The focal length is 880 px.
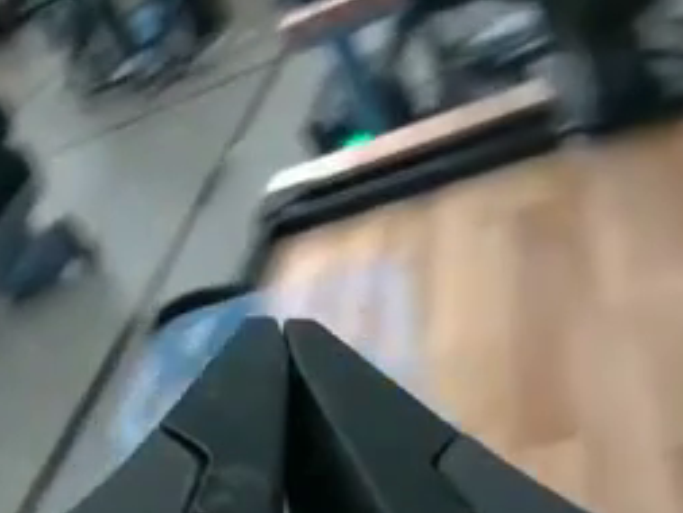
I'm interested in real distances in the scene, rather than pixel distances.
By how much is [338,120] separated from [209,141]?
2.44 metres

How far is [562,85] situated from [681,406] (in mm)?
417

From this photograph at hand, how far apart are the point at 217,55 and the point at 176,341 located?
5.25 meters

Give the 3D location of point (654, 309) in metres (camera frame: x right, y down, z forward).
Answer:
(0.197, 0.033, 0.599)

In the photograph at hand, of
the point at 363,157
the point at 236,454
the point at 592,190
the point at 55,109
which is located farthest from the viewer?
the point at 55,109

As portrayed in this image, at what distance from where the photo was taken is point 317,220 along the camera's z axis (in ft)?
3.05

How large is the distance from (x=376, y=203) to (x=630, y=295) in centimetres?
33.7

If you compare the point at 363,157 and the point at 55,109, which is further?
the point at 55,109

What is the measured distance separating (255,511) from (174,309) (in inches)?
29.88

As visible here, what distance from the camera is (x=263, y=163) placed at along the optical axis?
3981 mm

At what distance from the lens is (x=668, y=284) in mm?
614

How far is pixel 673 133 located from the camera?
0.78 m

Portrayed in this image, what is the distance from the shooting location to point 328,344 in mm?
99

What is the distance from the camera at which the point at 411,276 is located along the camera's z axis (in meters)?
0.77

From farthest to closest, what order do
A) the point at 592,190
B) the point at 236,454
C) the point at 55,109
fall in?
the point at 55,109 > the point at 592,190 > the point at 236,454

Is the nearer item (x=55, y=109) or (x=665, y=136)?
(x=665, y=136)

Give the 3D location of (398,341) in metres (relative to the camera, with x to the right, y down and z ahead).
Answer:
(0.040, 0.064, 0.688)

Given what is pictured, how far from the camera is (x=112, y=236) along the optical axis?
4.05 m

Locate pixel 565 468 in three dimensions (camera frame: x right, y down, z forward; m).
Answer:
(0.121, 0.117, 0.514)

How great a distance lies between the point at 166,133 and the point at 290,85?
788mm

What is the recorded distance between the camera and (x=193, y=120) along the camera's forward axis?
4991mm

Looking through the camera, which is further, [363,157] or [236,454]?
[363,157]

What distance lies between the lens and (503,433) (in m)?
0.56
